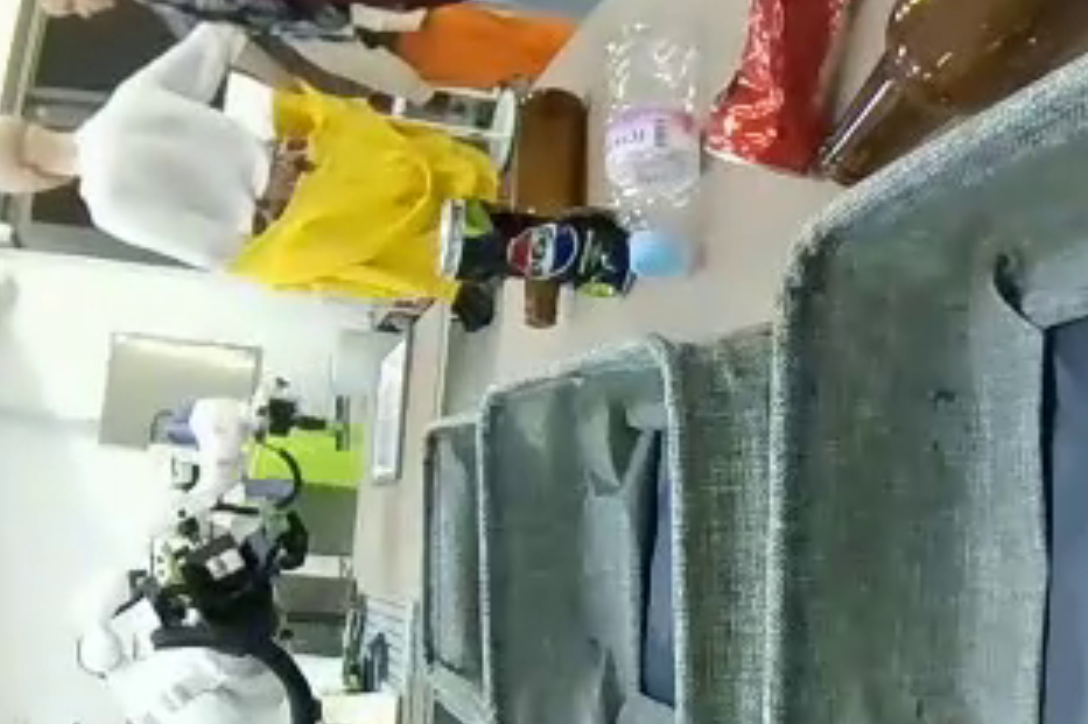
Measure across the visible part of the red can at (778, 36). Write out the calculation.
Real size ≈ 4.6 cm
Endpoints: (745, 27), (839, 52)
Size in pixels = √((839 − 745)² + (52 − 27)²) = 97 px
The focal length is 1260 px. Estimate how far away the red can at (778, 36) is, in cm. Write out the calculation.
Distance from the camera = focal length × real size / size in pixels = 1260 × 4.6 / 97 = 59.8 cm
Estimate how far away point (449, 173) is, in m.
2.767
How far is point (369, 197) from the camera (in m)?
2.690
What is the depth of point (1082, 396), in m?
0.384
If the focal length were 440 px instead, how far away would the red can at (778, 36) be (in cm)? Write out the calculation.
Distance from the camera = focal length × real size / size in pixels = 440 × 4.6 / 97 = 20.9 cm
